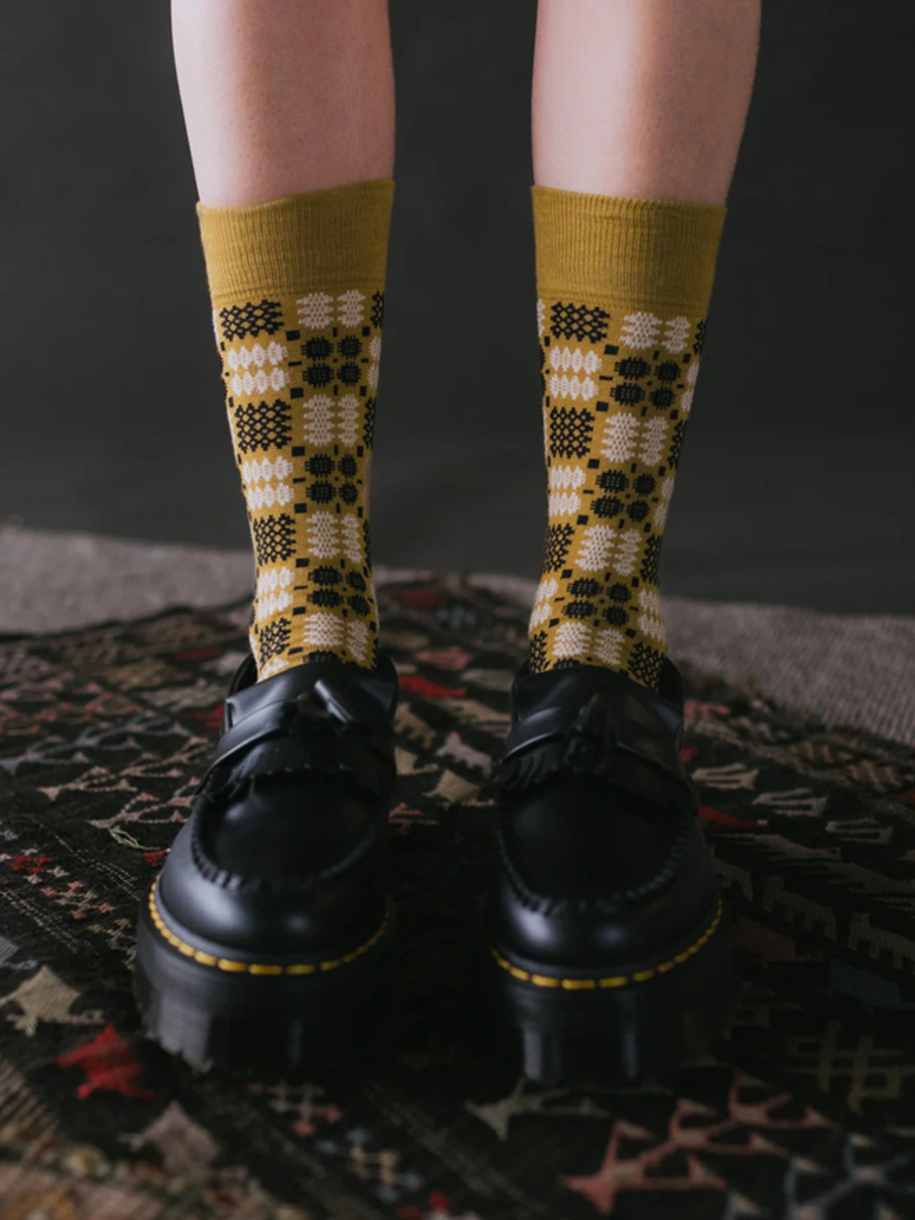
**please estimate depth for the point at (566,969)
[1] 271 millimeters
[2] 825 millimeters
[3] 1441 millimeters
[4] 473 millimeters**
2

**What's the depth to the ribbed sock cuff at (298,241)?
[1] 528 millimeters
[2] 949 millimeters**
2

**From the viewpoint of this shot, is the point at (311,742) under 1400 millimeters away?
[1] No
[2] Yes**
2

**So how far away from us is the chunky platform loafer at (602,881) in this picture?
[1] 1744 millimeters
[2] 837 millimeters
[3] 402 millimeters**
2

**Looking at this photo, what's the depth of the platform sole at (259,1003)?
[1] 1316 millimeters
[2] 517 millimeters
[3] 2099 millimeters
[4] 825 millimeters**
4

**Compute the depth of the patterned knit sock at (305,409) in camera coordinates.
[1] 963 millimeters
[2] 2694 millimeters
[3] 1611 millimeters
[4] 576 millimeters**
1

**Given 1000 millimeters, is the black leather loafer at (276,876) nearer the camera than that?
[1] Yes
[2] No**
1

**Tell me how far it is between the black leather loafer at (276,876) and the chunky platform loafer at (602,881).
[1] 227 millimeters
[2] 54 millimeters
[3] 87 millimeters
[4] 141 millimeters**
4

